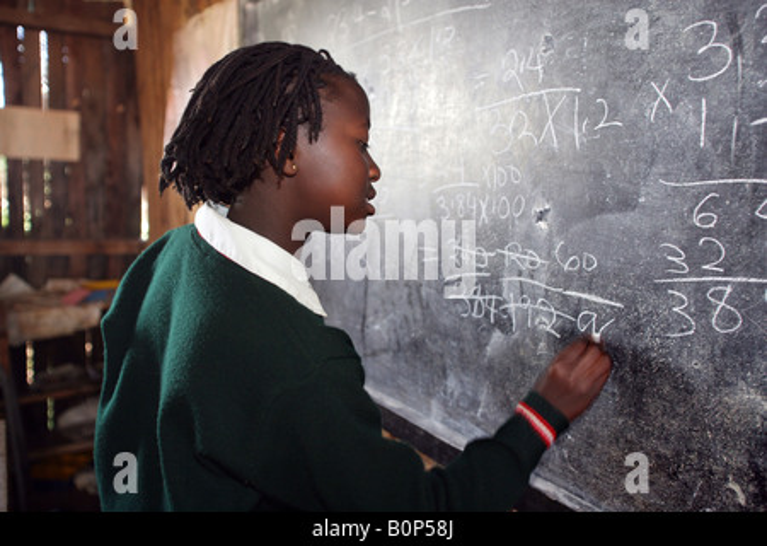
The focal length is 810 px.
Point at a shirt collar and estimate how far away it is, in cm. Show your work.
Location: (256, 255)
Endpoints: (196, 212), (326, 314)
Span in pixels = √((326 − 196)² + (314 − 212)²) = 165 px
True span ≈ 17.2 cm
Depth = focal length × true span ÷ span in pixels = 810 × 17.2 ÷ 165 = 84.4 cm
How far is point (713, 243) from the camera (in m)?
0.884
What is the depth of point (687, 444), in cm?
92.7
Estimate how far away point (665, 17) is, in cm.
92.3
